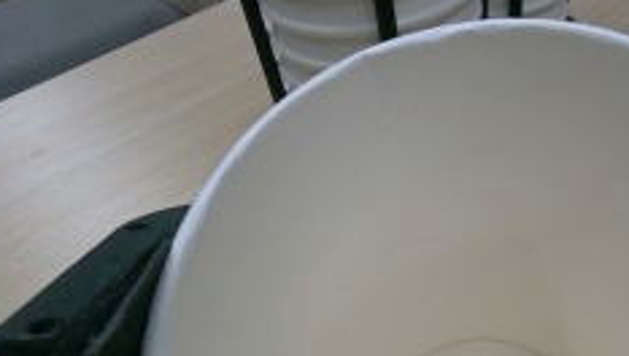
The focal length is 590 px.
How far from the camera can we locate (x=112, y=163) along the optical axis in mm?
329

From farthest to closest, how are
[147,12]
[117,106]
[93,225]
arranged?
[147,12] → [117,106] → [93,225]

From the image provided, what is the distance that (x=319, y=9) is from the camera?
20.1cm

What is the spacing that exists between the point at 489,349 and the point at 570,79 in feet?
0.261

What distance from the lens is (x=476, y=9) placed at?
8.58 inches

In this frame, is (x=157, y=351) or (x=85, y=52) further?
(x=85, y=52)

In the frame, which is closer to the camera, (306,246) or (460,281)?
(306,246)

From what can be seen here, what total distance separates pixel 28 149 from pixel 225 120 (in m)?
0.113

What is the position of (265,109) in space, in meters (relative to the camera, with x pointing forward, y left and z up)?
(0.335, 0.026, 0.038)

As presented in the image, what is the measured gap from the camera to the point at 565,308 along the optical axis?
0.357ft

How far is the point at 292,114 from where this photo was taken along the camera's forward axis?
0.086 metres

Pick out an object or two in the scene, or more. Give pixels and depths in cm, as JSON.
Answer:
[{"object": "cup", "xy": [511, 281], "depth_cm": 11.4}]

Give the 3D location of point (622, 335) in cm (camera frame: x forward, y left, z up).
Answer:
(9.4, -5.3, -2.7)

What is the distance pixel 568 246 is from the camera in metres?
0.097

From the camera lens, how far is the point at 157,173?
1.029 feet

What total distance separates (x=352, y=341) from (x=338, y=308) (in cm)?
1.1

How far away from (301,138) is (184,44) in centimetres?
34.4

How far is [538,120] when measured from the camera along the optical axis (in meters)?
0.087
